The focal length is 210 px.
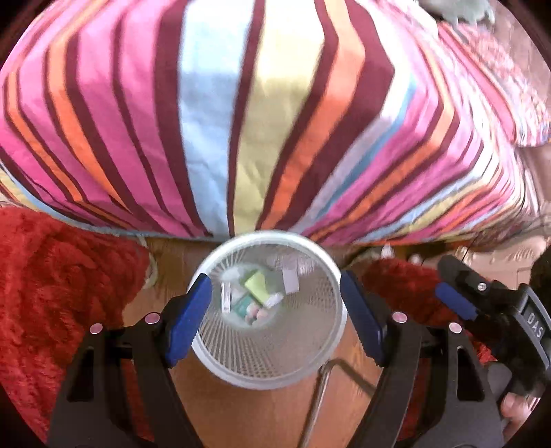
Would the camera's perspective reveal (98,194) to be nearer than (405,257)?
Yes

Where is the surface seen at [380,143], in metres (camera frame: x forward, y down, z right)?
(0.131, -0.058, 0.076)

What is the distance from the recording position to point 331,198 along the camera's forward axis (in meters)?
0.204

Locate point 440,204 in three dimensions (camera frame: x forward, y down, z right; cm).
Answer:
(22.8, -2.8, 23.0)

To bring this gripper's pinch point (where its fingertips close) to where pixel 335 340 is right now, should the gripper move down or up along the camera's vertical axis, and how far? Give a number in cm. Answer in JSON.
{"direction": "down", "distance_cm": 15.9}

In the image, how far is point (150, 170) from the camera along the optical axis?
0.467ft

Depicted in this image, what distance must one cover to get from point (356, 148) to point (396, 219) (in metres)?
0.183

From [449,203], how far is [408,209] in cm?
7.5

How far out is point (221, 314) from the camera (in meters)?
0.457

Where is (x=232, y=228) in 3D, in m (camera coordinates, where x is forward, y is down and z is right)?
(0.272, 0.007, -0.056)

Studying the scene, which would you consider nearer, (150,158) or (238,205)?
(150,158)

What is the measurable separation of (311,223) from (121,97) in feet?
0.792

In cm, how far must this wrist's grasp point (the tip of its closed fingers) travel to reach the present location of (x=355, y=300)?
5.5

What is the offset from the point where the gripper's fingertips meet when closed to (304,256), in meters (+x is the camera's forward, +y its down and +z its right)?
(0.219, 0.020, 0.050)

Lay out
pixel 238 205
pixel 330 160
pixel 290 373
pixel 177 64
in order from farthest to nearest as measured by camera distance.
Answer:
1. pixel 290 373
2. pixel 238 205
3. pixel 330 160
4. pixel 177 64

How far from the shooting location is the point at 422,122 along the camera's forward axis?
11.1 cm

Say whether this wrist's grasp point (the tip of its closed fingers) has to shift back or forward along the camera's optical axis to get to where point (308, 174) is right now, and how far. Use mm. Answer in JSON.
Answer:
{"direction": "forward", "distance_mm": 39}

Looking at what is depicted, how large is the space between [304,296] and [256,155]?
354 millimetres

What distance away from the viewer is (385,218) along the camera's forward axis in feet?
0.868

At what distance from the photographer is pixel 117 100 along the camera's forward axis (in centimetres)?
7.9

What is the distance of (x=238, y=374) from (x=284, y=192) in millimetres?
279

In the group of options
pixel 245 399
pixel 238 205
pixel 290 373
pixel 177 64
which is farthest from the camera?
pixel 245 399

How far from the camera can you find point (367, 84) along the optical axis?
0.093 metres

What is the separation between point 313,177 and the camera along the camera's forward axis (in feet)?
0.566

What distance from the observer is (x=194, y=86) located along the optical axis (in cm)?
8.7

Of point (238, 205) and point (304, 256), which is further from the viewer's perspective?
point (304, 256)
